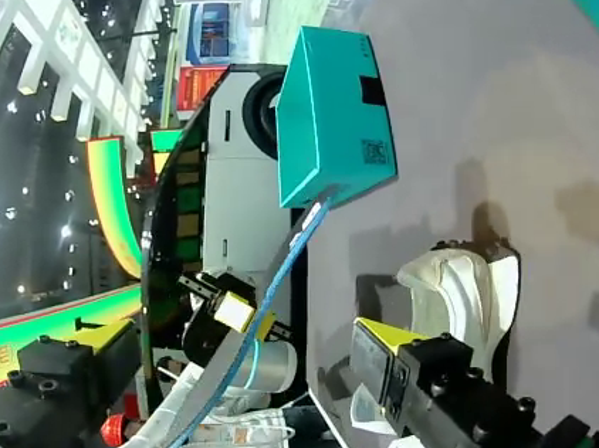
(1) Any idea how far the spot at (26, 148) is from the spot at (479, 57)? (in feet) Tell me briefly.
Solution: Somewhere around 23.0 feet.
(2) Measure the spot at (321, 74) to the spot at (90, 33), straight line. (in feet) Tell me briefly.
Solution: Just about 27.2 feet.
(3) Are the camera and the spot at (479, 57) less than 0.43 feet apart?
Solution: No.
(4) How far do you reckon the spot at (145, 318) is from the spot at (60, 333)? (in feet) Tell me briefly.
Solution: About 13.9 feet apart.
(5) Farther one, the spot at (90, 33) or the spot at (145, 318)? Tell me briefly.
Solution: Probably the spot at (90, 33).
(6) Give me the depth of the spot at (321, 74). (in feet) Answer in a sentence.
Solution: It's about 1.6 feet away.
